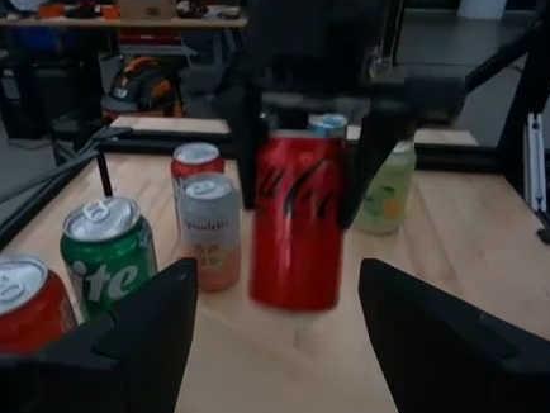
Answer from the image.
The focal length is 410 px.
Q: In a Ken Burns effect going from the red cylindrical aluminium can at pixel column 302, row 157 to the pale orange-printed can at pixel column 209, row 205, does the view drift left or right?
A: left
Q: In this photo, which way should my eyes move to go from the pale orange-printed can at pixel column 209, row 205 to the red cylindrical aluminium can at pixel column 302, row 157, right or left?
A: right
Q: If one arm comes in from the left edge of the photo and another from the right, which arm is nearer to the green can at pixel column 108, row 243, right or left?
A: left
